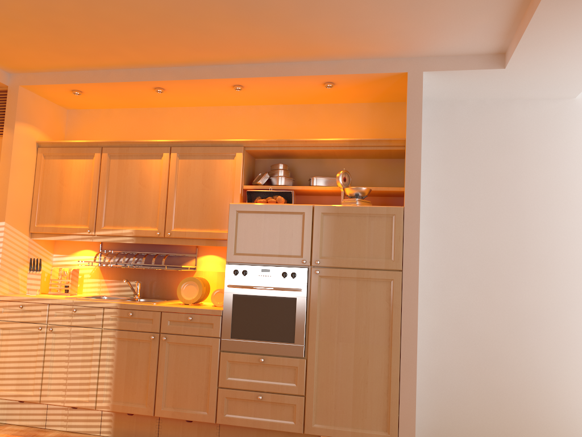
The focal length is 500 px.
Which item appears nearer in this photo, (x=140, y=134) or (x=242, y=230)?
(x=242, y=230)

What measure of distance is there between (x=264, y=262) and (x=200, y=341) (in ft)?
2.29

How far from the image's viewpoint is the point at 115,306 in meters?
3.62

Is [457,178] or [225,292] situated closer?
[225,292]

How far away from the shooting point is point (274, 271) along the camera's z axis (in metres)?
3.41

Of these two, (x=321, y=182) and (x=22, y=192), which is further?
(x=22, y=192)

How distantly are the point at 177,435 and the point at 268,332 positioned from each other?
0.99 metres

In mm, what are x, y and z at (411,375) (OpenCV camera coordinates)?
(756, 980, 3155)

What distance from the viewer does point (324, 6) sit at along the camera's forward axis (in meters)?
2.77

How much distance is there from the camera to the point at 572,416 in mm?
3478

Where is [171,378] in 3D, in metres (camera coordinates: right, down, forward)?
(-0.83, 1.11, 3.48)

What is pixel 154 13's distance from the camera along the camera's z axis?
116 inches

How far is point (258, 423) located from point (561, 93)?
3.13 meters

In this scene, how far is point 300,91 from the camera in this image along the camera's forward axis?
12.5ft

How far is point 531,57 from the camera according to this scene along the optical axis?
306cm

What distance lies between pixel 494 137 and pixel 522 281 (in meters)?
1.08

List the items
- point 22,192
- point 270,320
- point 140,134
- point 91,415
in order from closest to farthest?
1. point 270,320
2. point 91,415
3. point 22,192
4. point 140,134

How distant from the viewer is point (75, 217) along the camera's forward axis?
407cm

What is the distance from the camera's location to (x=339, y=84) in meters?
3.64

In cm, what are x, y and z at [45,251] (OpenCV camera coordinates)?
(-211, 29, 434)

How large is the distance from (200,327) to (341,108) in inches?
79.2

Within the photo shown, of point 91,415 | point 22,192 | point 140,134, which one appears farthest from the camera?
point 140,134

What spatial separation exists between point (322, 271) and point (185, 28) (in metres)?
1.76
